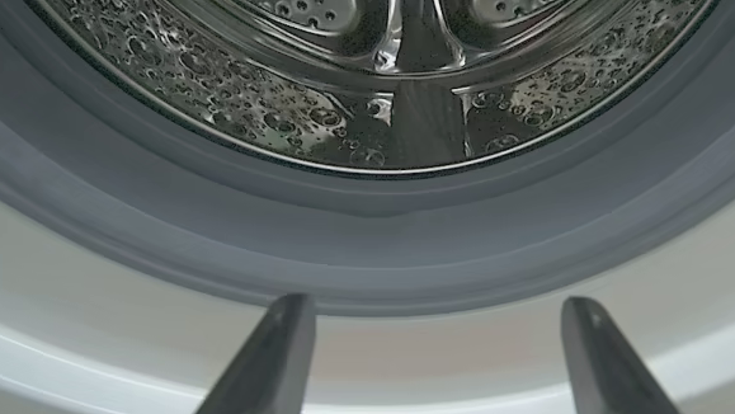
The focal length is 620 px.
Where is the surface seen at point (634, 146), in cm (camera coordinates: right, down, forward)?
(9.4, -2.1, 21.2)

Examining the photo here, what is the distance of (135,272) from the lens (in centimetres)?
25.4

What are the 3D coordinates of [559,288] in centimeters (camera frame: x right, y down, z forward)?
(7.8, 3.4, 24.3)

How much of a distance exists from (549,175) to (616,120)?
0.031m

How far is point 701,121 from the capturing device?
0.196 meters

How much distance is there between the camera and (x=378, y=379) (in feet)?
0.908

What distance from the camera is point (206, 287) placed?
25.7 cm

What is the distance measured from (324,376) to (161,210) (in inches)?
3.97

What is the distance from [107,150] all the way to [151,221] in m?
0.030

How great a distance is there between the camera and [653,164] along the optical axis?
0.206 metres

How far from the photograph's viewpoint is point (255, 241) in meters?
0.245

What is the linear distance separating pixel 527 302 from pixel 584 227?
0.144ft

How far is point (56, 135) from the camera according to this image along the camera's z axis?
23.1cm

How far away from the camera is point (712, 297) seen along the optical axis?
0.229 meters

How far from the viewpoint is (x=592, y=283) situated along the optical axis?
0.783ft

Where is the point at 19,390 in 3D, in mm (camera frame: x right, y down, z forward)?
(-144, 77, 270)

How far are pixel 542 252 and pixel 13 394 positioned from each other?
0.229m

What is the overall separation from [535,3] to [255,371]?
1.634 feet
